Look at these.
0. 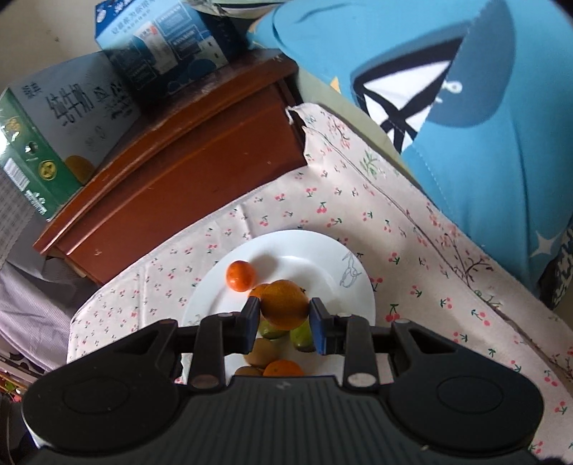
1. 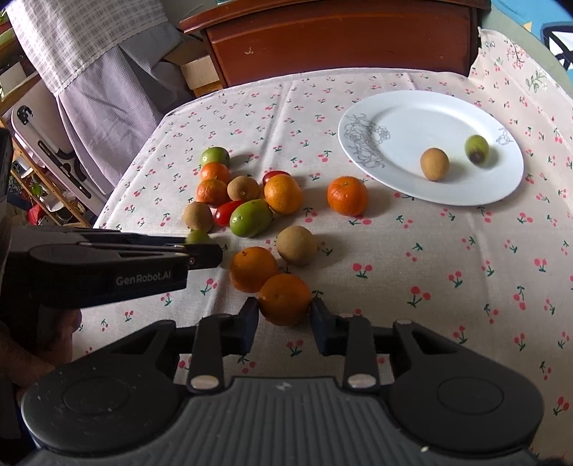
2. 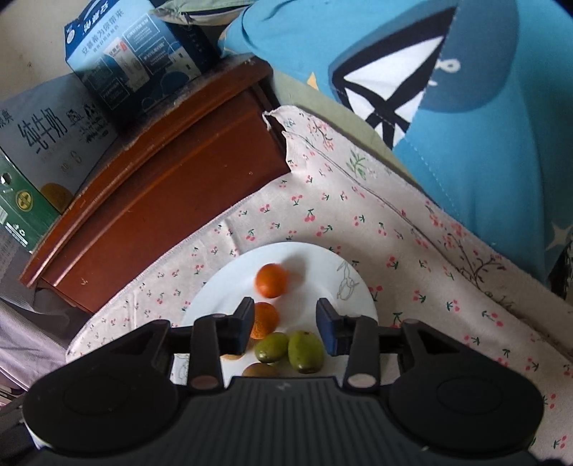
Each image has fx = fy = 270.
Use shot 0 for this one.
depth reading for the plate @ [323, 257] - 0.26 m.
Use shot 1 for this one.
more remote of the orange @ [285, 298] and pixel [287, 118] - Pixel [287, 118].
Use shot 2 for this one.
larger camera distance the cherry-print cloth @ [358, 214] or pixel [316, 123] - The cherry-print cloth @ [358, 214].
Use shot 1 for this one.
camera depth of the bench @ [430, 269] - 0.16 m.
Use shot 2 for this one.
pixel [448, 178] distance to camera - 0.11 m.
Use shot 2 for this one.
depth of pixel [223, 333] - 0.09 m.
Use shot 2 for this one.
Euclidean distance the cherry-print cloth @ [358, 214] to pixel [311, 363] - 0.15 m.
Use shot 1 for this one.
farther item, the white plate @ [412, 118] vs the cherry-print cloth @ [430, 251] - The white plate.
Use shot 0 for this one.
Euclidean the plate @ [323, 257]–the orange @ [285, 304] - 0.13 m.
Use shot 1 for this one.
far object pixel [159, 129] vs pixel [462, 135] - Pixel [159, 129].
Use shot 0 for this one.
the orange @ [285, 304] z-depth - 0.14 m.
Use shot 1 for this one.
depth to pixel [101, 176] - 0.65 m.
